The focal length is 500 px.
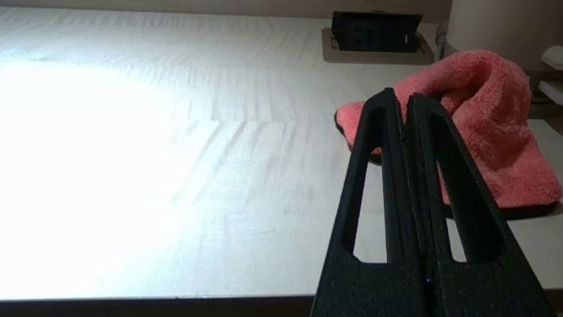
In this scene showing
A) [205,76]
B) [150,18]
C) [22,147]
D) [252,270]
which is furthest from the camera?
[150,18]

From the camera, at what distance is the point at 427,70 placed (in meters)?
0.364

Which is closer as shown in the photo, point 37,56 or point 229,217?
point 229,217

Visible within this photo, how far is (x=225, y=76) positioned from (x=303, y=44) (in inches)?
5.50

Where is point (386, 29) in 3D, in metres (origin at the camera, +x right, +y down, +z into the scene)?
(0.134, -0.165, 0.620)

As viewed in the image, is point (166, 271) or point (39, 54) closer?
point (166, 271)

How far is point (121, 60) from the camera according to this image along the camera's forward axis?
58.9 cm

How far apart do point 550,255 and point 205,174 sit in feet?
0.816

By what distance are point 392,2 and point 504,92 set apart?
425 mm

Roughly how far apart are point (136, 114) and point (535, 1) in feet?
1.208

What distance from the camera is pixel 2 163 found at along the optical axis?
406 millimetres

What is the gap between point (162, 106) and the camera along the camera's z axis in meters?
0.486

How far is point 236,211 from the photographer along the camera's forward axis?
34.6 cm

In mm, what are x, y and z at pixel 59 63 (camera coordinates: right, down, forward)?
(-237, -105, 583)

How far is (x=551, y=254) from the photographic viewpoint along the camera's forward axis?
29.7 cm

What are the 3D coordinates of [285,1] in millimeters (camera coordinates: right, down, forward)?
(7, -229, 727)

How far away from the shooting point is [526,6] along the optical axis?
1.319ft

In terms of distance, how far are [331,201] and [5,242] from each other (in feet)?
0.653

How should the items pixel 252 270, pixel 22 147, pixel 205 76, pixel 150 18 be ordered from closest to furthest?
1. pixel 252 270
2. pixel 22 147
3. pixel 205 76
4. pixel 150 18

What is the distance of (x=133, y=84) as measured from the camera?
0.529 meters

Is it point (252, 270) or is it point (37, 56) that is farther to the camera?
point (37, 56)

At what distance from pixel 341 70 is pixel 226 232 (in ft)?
0.962

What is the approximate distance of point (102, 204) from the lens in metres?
0.358
